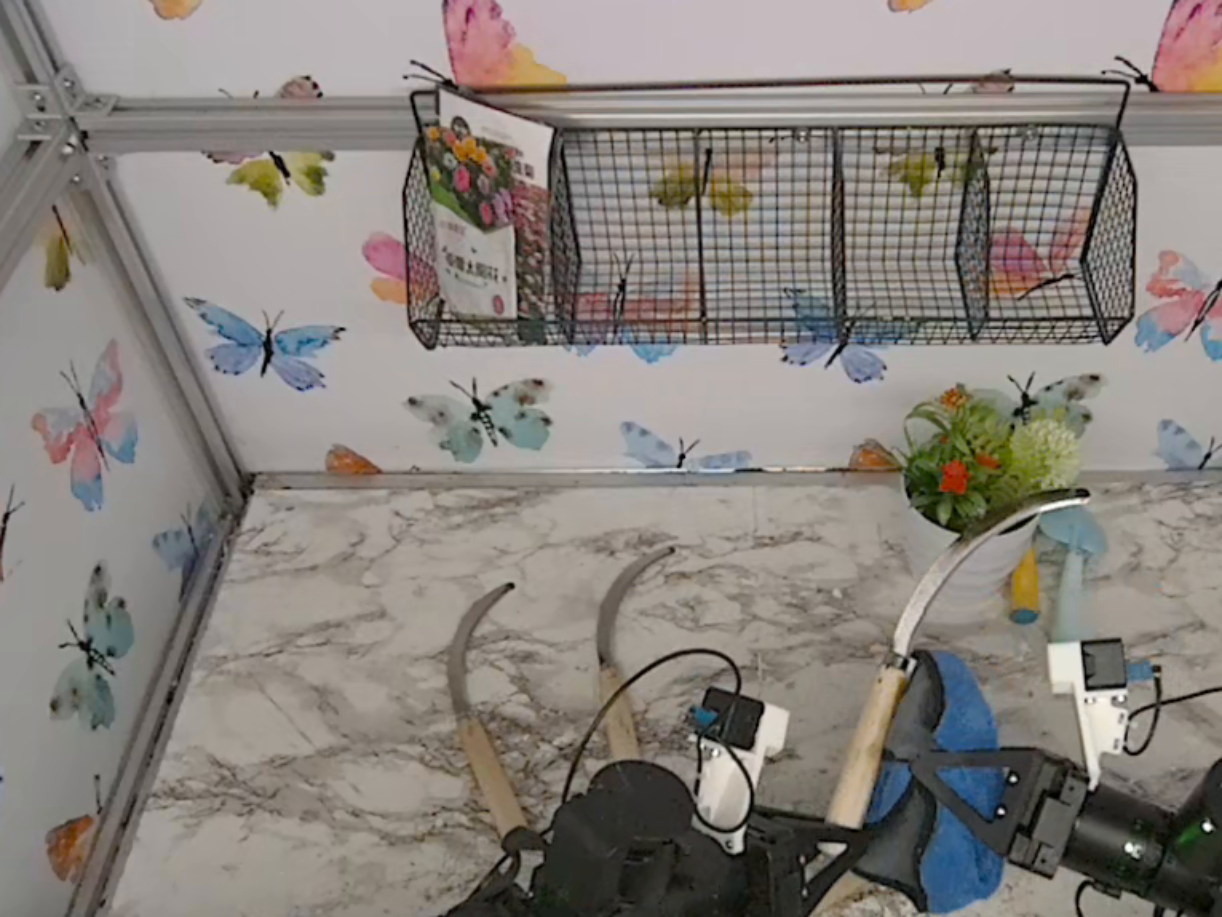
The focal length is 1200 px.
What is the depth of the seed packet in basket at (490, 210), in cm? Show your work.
Physical span ≈ 15.5 cm
Endpoints: (490, 103), (490, 317)
Apparent span = 317 − 103 = 214 px
Distance from the camera = focal length × physical span ÷ apparent span = 1200 × 15.5 ÷ 214 = 86.9 cm
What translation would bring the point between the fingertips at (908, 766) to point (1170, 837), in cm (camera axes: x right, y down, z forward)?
14.2, 3.2, -6.6
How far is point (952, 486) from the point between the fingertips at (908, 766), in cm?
33.9
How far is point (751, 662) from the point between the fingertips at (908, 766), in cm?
34.8
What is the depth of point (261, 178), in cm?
101.4
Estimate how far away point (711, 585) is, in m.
1.145
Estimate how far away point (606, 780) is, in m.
0.632
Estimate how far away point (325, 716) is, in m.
1.055
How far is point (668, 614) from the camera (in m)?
1.121
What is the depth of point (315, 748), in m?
1.034
